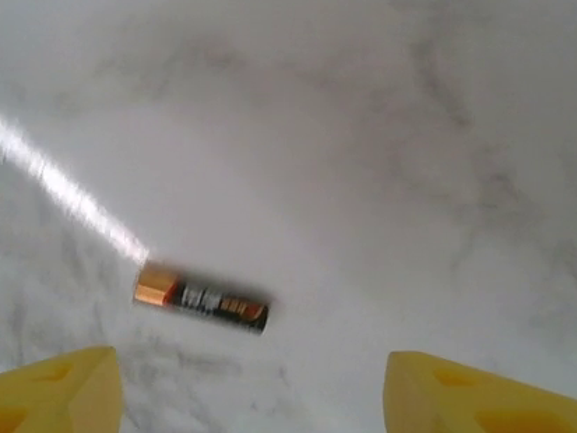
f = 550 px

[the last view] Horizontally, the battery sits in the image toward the left.
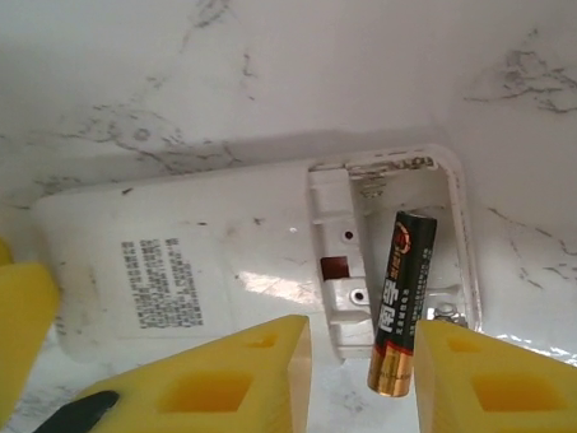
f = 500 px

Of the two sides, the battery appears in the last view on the right.
